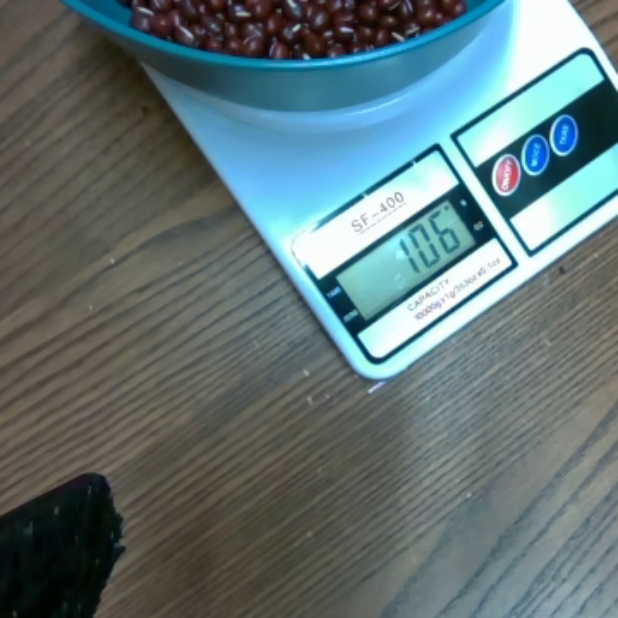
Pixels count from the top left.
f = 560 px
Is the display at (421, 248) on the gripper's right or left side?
Right.
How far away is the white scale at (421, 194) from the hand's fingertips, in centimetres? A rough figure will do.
14 centimetres.
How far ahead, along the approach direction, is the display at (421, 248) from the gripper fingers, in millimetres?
128 millimetres.
